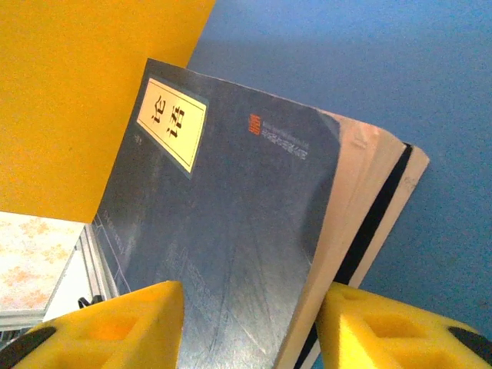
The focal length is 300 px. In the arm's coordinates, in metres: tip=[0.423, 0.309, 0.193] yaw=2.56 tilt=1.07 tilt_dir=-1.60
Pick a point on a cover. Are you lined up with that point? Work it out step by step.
Cover: pixel (216, 197)
Going straight down, the gripper lands at: (250, 295)
Gap right in the image ≈ -0.013 m
Gap up in the image ≈ 0.034 m
Image right, in the arm's axes = (cos(yaw), sin(yaw)) = (cos(2.56), sin(2.56)) = (-0.836, 0.549)
Image up, in the arm's axes = (-sin(yaw), cos(yaw)) = (-0.549, -0.836)
Move = gap right × image right + gap up × image up = -0.013 × (-0.836, 0.549) + 0.034 × (-0.549, -0.836) = (-0.008, -0.036) m
Goal = tip + move = (0.423, 0.309) + (-0.008, -0.036) = (0.415, 0.273) m
Length of the move = √((-0.008)² + (-0.036)²) = 0.037 m
Lined up (within 0.02 m)? 0.037 ≥ 0.02, so no
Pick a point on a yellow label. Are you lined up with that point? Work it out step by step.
Yellow label: pixel (171, 115)
Going straight down, the gripper lands at: (250, 295)
Gap right in the image ≈ -0.050 m
Gap up in the image ≈ 0.088 m
Image right, in the arm's axes = (cos(yaw), sin(yaw)) = (cos(2.56), sin(2.56)) = (-0.836, 0.549)
Image up, in the arm's axes = (-sin(yaw), cos(yaw)) = (-0.549, -0.836)
Move = gap right × image right + gap up × image up = -0.050 × (-0.836, 0.549) + 0.088 × (-0.549, -0.836) = (-0.007, -0.101) m
Goal = tip + move = (0.423, 0.309) + (-0.007, -0.101) = (0.416, 0.208) m
Length of the move = √((-0.007)² + (-0.101)²) = 0.101 m
Lined up (within 0.02 m)? 0.101 ≥ 0.02, so no
